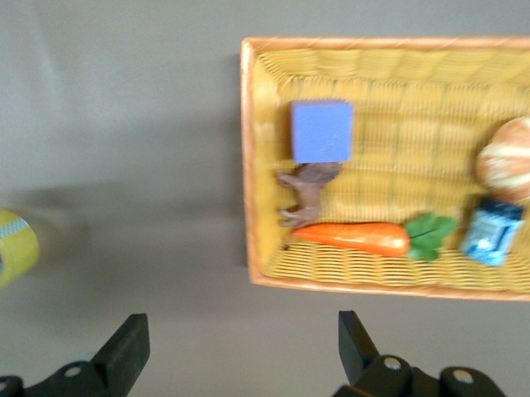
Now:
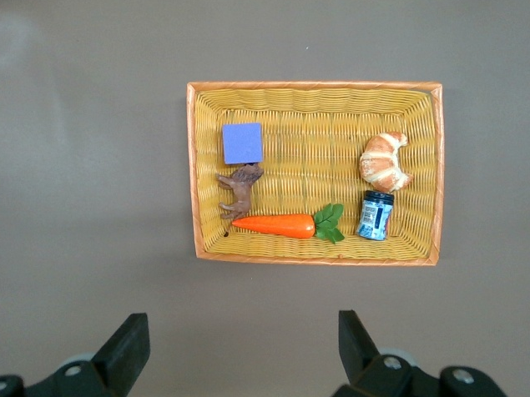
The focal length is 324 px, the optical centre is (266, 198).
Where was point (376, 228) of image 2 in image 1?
[495, 250]
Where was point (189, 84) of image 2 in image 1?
[246, 41]
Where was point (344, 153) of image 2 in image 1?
[455, 141]
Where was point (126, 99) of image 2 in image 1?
[144, 57]
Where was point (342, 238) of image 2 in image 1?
[439, 255]
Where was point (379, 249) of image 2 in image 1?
[492, 275]
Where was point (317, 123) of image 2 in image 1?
[422, 97]
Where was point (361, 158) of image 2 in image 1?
[487, 154]
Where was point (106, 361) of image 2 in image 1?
on the gripper
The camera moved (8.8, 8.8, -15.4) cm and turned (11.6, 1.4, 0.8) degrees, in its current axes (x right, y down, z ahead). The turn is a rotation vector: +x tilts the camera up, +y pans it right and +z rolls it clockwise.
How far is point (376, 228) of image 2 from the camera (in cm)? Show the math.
Match in image 1: (495, 250)
Lens distortion: small
Without the rotation = (495, 250) rotated by (-11.6, -1.4, -0.8) degrees = (496, 316)
Parallax in x = 496 - 376 = 120 px
Pixels from centre = 496 - 266 = 230 px
Depth = (focal length × move right - pixels from centre × move ahead) / parallax = (324 × 8.8 - 230 × (-15.4)) / 120 = (2851.2 - (-3542)) / 120 = 6393.2 / 120 = 53.3 cm
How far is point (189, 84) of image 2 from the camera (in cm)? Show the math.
Match in image 1: (246, 41)
Lens distortion: small
Without the rotation = (246, 41) rotated by (-11.6, -1.4, -0.8) degrees = (238, 116)
Parallax in x = 238 - 189 = 49 px
Pixels from centre = 238 - 266 = -28 px
Depth = (focal length × move right - pixels from centre × move ahead) / parallax = (324 × 8.8 - (-28) × (-15.4)) / 49 = (2851.2 - 431.2) / 49 = 2420 / 49 = 49.4 cm
